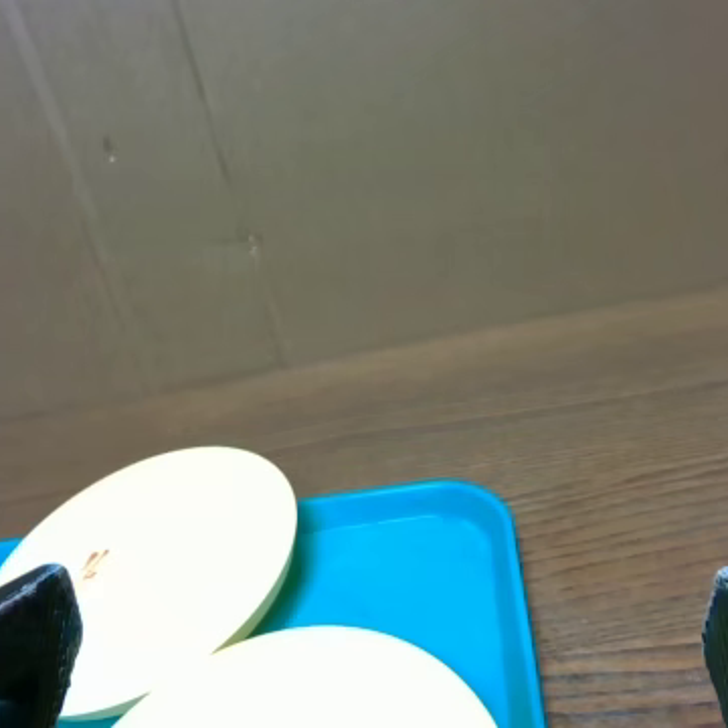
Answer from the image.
Please find the distance between the tray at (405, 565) and the gripper's fingertips. About 27.7 cm.
